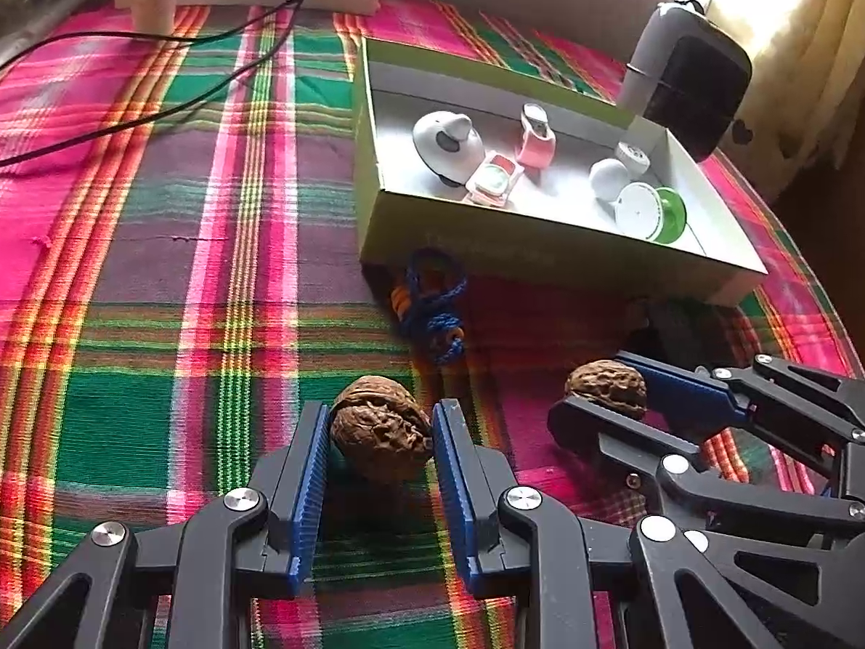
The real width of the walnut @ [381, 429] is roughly 2.3 centimetres.
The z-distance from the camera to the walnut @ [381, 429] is 10.6 centimetres.
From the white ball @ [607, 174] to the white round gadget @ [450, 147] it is 10.2 centimetres.
